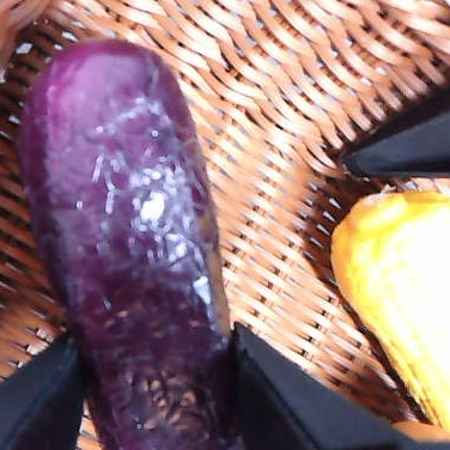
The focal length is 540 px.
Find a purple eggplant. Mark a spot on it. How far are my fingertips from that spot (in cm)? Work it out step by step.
Where the fingertips would meet: pixel (158, 340), depth ≈ 13.3 cm
Purple eggplant: pixel (127, 243), depth ≈ 9.4 cm
Ahead = object depth - fingertip depth = 9.4 - 13.3 = -3.9 cm
Right of the fingertips ≈ -0.5 cm
Down from the fingertips ≈ -2.5 cm
Total distance = √(ahead² + right² + down²) = √((-3.9)² + (-0.5)² + (-2.5)²) = 4.7 cm
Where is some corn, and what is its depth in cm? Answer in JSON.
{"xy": [437, 315], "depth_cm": 16.6}
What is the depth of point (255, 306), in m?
0.18
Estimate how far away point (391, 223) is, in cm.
16.4
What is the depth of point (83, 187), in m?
0.09
